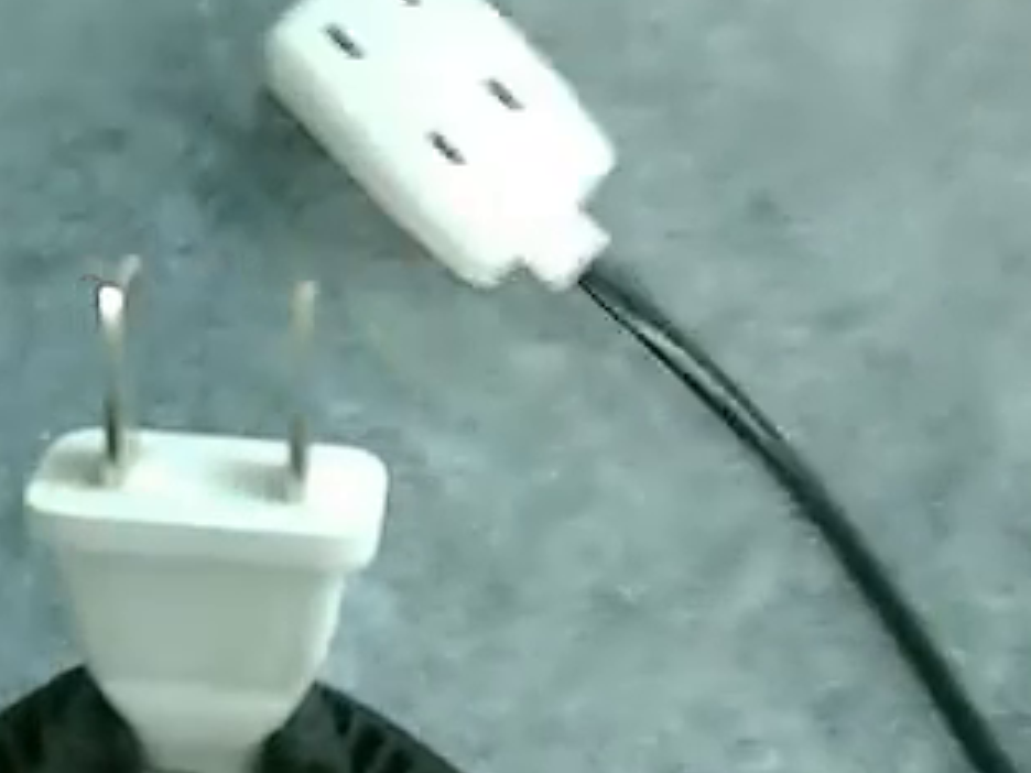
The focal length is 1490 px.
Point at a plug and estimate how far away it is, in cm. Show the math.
Position in the image: (404, 74)
Edge pixels: (376, 201), (530, 47)
Apparent size = √((530 - 376)² + (201 - 47)²) = 218 px
Actual size ≈ 3.2 cm
Distance from the camera = focal length × actual size / apparent size = 1490 × 3.2 / 218 = 21.9 cm
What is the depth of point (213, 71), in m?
0.238
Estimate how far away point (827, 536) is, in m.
0.229
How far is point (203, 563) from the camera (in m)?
0.098
